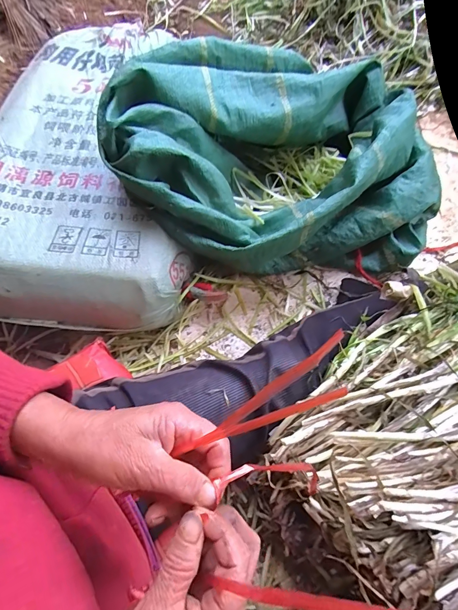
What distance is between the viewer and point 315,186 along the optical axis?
2.342ft

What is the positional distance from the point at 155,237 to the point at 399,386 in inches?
16.27

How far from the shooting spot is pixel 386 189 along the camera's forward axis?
2.065 feet

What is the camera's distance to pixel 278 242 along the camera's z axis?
547 millimetres

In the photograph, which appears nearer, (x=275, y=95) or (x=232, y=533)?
(x=232, y=533)

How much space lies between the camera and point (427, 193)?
2.036 feet

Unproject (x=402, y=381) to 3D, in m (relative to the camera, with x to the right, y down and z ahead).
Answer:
(0.199, 0.088, 0.393)

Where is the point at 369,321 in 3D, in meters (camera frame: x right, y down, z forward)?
(0.217, 0.025, 0.528)

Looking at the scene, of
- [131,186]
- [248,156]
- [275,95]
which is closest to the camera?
[131,186]

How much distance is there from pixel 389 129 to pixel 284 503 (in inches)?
23.69

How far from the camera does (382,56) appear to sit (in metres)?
0.924

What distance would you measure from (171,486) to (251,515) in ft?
1.306

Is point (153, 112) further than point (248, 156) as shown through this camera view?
No

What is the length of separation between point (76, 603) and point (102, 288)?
1.304ft

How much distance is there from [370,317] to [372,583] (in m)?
0.332

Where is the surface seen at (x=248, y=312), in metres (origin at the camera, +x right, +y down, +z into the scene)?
(0.037, 0.015, 0.658)

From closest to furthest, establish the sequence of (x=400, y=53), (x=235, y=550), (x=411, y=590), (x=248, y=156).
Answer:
(x=235, y=550) → (x=411, y=590) → (x=248, y=156) → (x=400, y=53)

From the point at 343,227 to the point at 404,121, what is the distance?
0.691ft

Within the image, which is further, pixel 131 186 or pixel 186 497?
pixel 131 186

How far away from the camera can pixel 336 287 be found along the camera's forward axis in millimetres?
676

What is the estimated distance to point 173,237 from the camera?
0.577m

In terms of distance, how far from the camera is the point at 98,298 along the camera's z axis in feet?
1.738

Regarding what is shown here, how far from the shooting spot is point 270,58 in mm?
667
